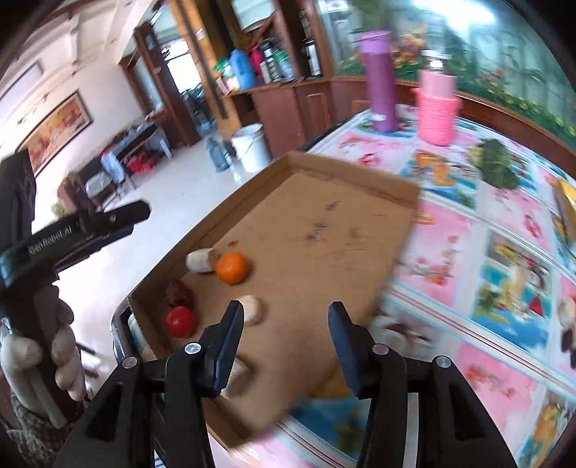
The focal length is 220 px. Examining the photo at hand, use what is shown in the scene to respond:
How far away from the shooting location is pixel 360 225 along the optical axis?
23.4cm

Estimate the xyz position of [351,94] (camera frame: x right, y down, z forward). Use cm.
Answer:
(40.9, -94.8, 107.3)

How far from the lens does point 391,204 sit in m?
0.243

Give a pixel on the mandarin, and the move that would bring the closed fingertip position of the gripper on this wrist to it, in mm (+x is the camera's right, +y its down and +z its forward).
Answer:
(233, 267), offset (-51, -18, 81)

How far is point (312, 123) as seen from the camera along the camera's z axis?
1335 millimetres

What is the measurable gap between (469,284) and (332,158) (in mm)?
226

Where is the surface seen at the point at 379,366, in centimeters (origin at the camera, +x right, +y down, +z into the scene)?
(3.4, 4.3, 6.7)

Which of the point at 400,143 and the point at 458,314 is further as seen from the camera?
the point at 400,143

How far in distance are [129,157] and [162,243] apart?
275.8cm

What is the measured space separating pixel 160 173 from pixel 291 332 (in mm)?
3414

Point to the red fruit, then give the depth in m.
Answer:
(180,321), 0.185 m

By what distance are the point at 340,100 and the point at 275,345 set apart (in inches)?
57.99

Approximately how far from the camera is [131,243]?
1.789 meters

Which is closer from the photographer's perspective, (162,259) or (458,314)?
(458,314)

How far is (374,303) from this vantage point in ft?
0.588

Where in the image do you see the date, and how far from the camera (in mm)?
(178, 292), 210 mm

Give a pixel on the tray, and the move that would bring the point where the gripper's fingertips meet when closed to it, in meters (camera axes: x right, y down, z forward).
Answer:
[346, 173], offset (0.079, -0.135, 0.141)

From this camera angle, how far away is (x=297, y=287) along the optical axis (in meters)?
0.205

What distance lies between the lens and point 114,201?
278.5cm

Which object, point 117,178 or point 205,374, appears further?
point 117,178

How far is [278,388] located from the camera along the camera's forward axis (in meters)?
0.149
